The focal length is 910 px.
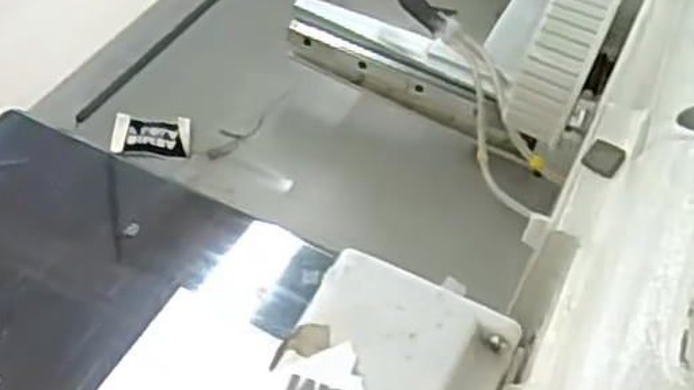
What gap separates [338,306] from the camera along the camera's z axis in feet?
0.651

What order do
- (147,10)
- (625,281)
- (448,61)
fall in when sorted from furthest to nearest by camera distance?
(147,10)
(448,61)
(625,281)

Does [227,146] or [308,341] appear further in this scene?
[227,146]

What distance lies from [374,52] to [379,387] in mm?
420

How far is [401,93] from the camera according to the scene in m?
0.590

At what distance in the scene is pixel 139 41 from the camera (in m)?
0.669

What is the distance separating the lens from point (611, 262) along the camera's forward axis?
0.224 metres

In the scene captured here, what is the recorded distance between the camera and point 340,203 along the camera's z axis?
21.74 inches

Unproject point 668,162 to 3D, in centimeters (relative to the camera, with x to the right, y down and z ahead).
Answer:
(8.6, -0.9, 24.6)

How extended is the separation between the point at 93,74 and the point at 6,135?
90 mm

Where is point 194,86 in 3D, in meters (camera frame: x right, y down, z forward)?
(-0.106, -0.076, 0.630)

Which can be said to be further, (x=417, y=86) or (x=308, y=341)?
(x=417, y=86)

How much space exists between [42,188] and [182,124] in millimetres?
101

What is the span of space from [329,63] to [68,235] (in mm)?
201

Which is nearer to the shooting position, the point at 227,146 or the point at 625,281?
the point at 625,281

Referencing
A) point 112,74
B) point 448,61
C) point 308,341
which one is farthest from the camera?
point 112,74

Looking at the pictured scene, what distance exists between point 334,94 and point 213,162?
0.337 feet

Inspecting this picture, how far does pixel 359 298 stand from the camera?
0.200m

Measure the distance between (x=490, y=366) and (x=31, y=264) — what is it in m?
0.367

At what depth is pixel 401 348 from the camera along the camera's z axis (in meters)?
0.193

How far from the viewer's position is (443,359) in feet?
0.630

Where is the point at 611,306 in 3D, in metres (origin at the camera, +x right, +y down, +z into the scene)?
(0.061, 0.026, 0.212)

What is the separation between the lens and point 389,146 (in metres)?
0.599
